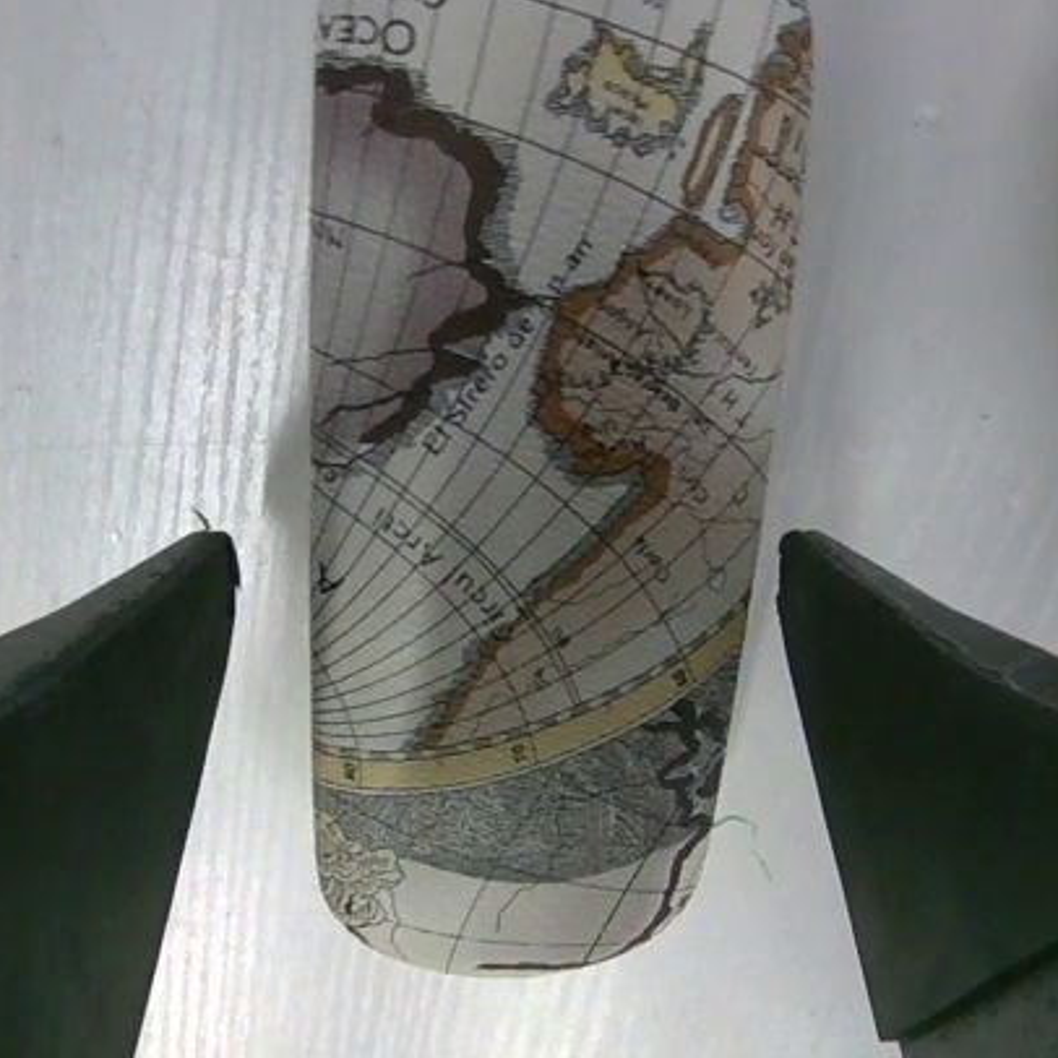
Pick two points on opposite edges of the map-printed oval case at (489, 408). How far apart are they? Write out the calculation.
True size ≈ 6.0 cm
Endpoints: (311, 404), (777, 415)
Size in the image = √((777 - 311)² + (415 - 404)²) = 466 px
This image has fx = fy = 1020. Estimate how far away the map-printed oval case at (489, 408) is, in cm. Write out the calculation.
Distance = focal length · true size / size in the image = 1020 · 6.0 / 466 = 13.1 cm
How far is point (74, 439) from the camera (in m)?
0.165
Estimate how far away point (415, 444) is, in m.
0.126
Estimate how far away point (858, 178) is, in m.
0.151
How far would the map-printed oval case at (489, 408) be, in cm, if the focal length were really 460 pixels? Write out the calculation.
Distance = focal length · true size / size in the image = 460 · 6.0 / 466 = 5.9 cm
